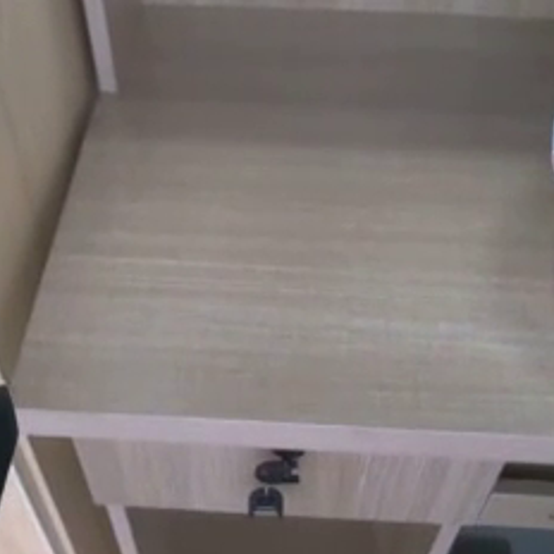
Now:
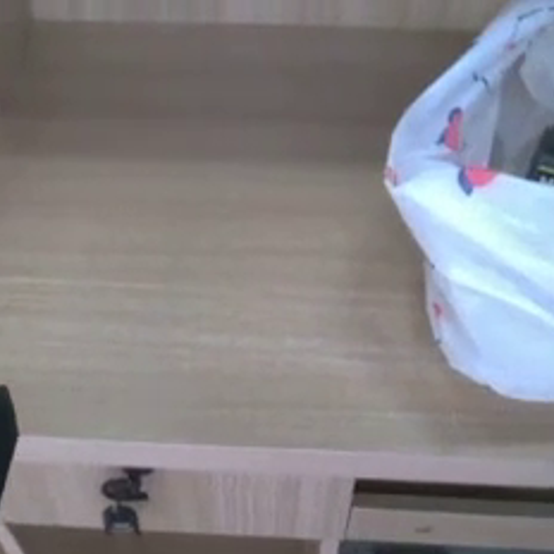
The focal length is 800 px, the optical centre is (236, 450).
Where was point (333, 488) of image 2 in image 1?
[479, 472]
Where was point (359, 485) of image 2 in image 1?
[507, 469]
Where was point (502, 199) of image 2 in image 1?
out of view
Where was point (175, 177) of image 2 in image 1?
[305, 162]
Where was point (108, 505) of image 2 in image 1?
[258, 488]
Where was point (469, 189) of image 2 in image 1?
out of view
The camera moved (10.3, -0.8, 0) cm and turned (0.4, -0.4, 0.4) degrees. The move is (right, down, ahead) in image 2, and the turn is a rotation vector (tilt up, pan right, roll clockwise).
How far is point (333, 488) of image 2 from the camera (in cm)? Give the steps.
Same point in image 1: (479, 472)
Lens distortion: small
With the camera's turn undone = (479, 472) rotated by (-0.4, 0.4, -0.4) degrees = (485, 476)
Shift in x = 485 - 333 = 152 px
Pixels from centre = 485 - 236 = 249 px
Depth = (focal length * move right - pixels from centre * move ahead) / shift = (800 * 10.3 - 249 * 0) / 152 = (8240 - 0) / 152 = 8240 / 152 = 54.2 cm
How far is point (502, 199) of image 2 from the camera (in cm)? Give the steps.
Same point in image 1: out of view, so can't triangulate
Depth ≈ 43.0 cm
